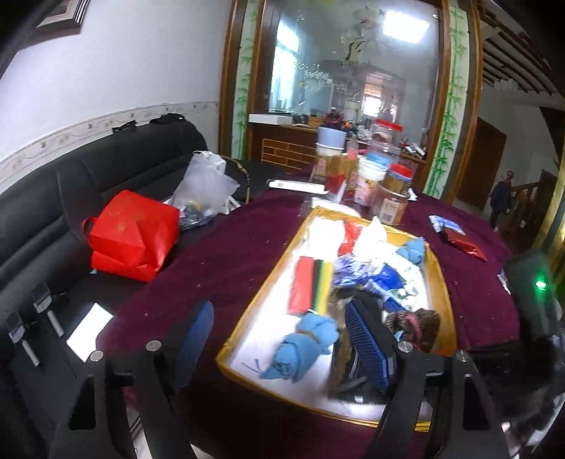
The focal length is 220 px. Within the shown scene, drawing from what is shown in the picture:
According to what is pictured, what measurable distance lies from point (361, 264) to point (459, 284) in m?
0.240

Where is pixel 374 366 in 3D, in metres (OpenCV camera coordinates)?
(0.038, 0.049, 0.070)

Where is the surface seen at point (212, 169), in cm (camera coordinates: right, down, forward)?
(-27.1, -30.2, 82.3)

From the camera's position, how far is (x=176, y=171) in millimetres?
1118

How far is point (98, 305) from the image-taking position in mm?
498

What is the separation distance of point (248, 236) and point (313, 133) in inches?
44.84

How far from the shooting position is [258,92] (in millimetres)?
1238

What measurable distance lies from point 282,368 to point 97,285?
30.22 inches

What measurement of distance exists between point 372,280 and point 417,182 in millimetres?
1247

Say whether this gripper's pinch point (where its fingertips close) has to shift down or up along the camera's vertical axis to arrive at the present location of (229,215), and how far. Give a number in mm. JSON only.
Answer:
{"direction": "up", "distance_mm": 85}

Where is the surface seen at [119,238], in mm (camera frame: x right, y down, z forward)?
(-507, -16, 555)

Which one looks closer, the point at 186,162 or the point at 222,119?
the point at 186,162

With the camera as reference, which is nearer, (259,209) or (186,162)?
(259,209)

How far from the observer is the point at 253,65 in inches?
43.16

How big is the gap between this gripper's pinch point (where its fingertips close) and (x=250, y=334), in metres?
0.097

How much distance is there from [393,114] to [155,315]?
1.536 metres

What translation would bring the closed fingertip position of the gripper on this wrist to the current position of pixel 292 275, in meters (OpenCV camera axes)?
(0.018, 0.006, 0.143)

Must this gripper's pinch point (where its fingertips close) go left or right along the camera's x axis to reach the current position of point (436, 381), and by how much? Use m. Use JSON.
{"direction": "right", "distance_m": 0.062}

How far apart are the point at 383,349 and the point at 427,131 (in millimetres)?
1519

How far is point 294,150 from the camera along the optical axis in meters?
1.321

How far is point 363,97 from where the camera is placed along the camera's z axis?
3.639ft

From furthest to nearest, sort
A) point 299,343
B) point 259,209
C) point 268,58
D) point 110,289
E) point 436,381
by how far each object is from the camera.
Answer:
point 268,58 > point 110,289 > point 259,209 > point 299,343 > point 436,381

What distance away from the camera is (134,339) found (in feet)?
0.561

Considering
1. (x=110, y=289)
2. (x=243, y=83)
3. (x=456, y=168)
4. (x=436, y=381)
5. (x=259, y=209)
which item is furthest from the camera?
(x=243, y=83)

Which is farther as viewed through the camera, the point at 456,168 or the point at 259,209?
the point at 456,168

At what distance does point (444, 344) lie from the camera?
179mm

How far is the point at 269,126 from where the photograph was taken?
4.234 ft
